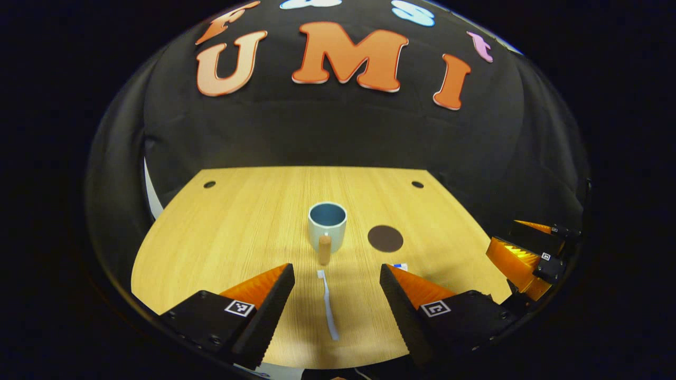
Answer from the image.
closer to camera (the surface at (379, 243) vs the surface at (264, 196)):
The surface at (379, 243)
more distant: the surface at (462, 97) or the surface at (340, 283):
The surface at (462, 97)
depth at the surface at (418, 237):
17.0 inches
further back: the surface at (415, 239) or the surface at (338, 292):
The surface at (415, 239)
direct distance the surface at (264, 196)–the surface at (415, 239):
19.8 inches
